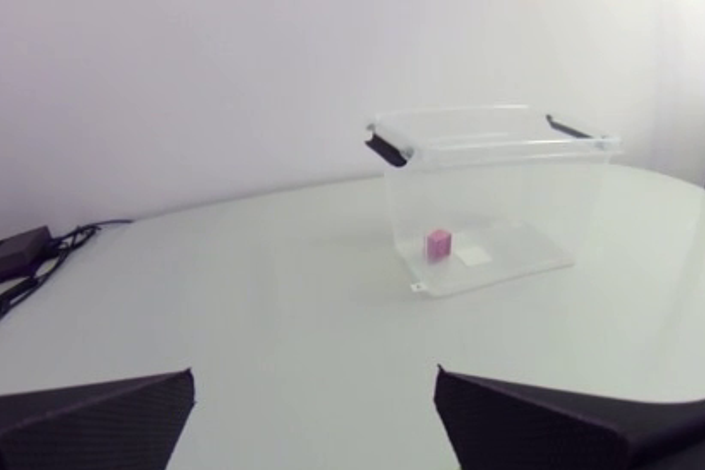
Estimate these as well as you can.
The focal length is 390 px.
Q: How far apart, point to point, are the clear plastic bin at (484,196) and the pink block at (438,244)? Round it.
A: about 7 centimetres
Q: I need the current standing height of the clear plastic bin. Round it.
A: about 18 centimetres
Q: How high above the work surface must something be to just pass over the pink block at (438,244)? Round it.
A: about 8 centimetres
